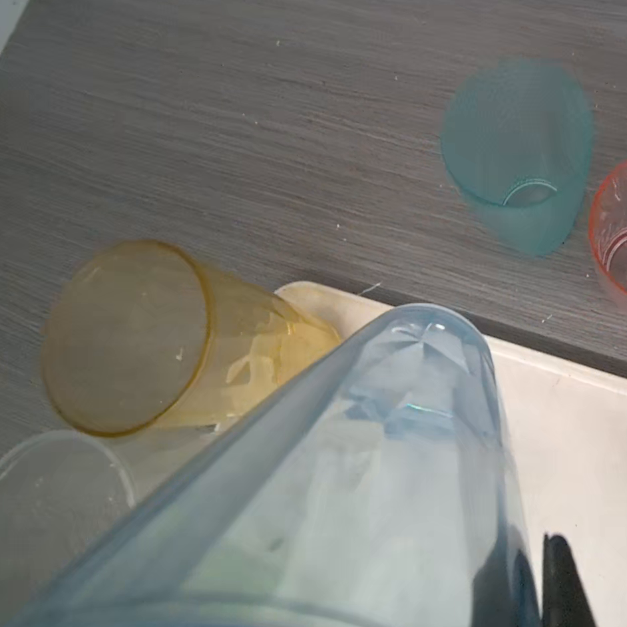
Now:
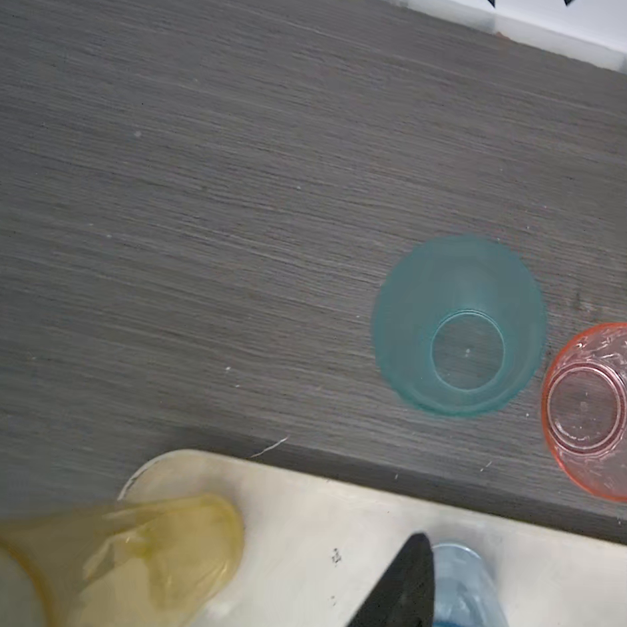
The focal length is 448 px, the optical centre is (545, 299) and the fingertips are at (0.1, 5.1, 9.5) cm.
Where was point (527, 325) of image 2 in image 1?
[574, 148]
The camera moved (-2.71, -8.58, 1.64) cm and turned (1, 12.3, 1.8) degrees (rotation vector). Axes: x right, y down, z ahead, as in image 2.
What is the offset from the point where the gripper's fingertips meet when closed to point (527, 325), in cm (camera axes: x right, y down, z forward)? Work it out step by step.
In image 1: (574, 148)
Lens distortion: small
With the camera's turn undone = (574, 148) rotated by (-1, -12.3, -1.8) degrees = (473, 156)
Shift in y = 156 - 325 = -169 px
Pixels from centre = 156 - 299 = -143 px
Depth = (focal length * move down - pixels from centre * move ahead) / shift = (448 * (-8.58) - (-143) * 1.64) / (-169) = (-3843.84 - (-234.52)) / (-169) = -3609.32 / (-169) = 21.4 cm
Right of the camera = (x - centre x) * depth / focal length = (527 - 545) * 21.4 / 448 = -0.9 cm
Down from the camera = (y - centre y) * depth / focal length = (325 - 299) * 21.4 / 448 = 1.2 cm
From the fingertips = (right, down, depth) - fingertips = (-0.9, 1.2, 21.4) - (0.1, 5.1, 9.5) = (-1.0, -3.9, 11.9) cm
If I closed now, would that point be between the fingertips? no
